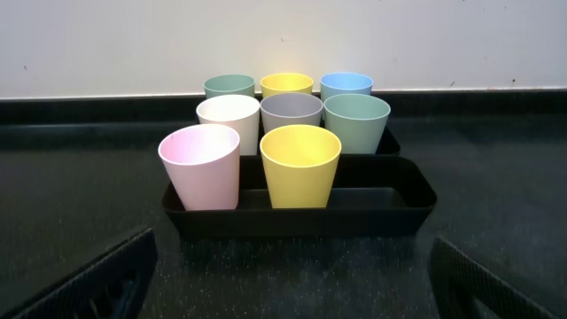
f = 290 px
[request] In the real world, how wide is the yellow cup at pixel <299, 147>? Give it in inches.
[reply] 2.4
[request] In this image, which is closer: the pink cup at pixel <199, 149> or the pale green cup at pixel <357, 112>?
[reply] pink cup
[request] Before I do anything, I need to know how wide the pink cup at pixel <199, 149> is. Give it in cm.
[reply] 6.5
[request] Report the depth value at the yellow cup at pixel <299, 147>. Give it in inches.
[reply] 11.6
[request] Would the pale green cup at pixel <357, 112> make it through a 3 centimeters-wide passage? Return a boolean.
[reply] False
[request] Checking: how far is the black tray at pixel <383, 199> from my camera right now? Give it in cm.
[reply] 32.4
